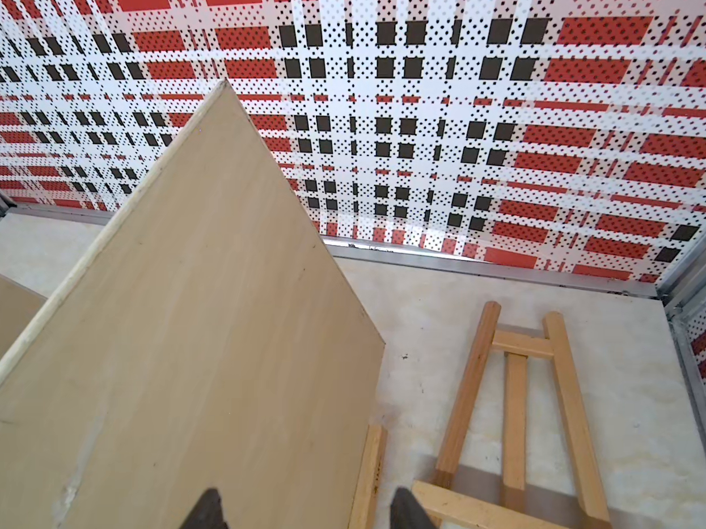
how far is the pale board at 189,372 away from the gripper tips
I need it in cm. approx. 13.1 cm
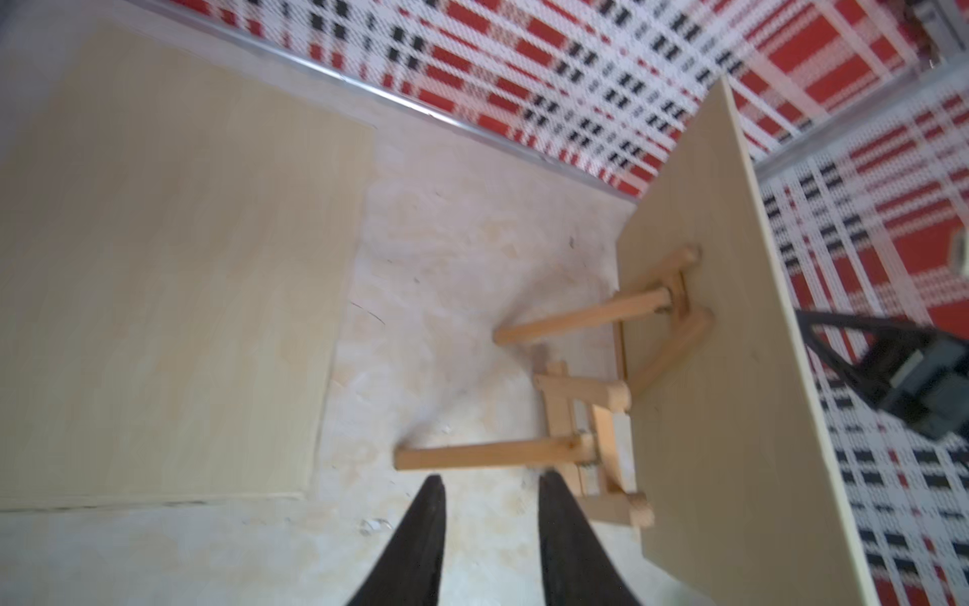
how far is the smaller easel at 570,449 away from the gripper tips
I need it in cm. approx. 19.0 cm
